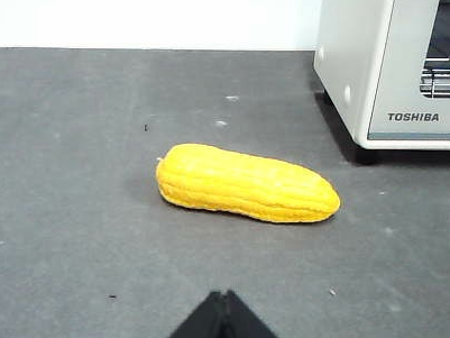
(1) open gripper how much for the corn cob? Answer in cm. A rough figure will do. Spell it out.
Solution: Four centimetres
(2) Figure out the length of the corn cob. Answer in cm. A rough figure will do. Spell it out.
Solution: Fourteen centimetres
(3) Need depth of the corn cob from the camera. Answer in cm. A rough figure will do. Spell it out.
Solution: Thirty-six centimetres
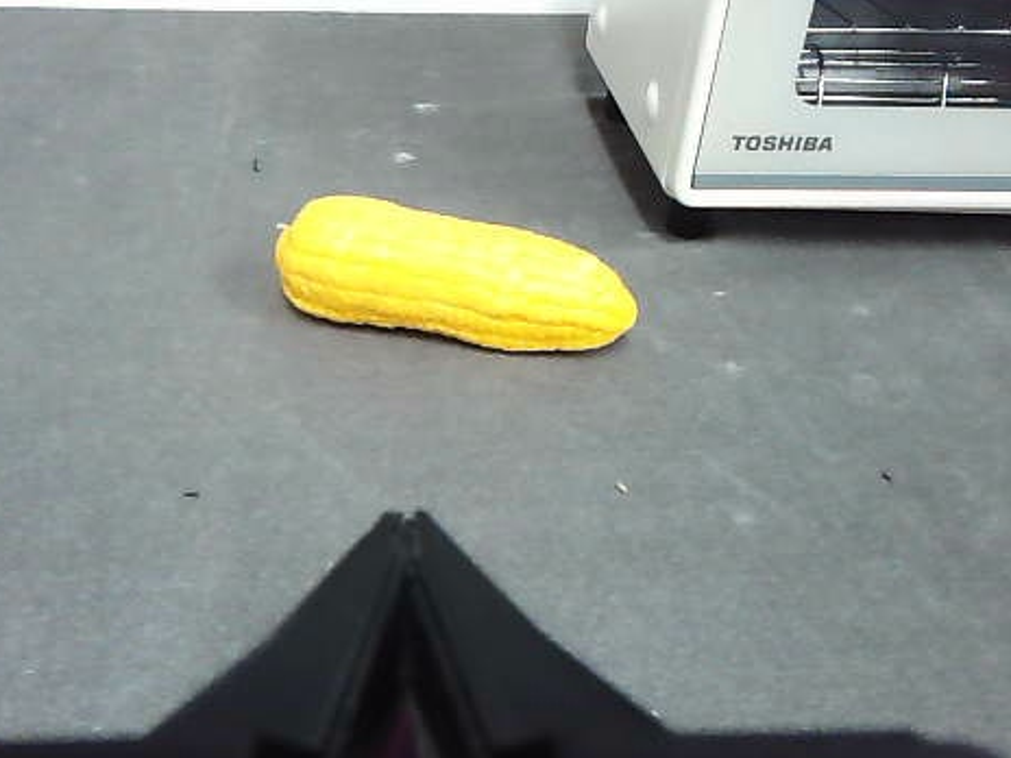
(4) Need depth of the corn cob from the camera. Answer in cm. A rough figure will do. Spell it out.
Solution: Thirty-five centimetres
